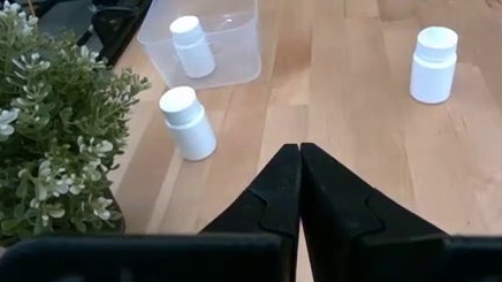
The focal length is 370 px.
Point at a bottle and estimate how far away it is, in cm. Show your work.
Position in the image: (184, 113)
Edge pixels: (171, 88), (205, 156)
Apparent size = sqrt((205 - 171)^2 + (156 - 88)^2) = 76 px
Physical size ≈ 7.7 cm
Depth = focal length * physical size / apparent size = 370 * 7.7 / 76 = 37.5 cm
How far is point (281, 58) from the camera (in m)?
0.49
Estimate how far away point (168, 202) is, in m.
0.35
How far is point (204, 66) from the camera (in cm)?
44.3
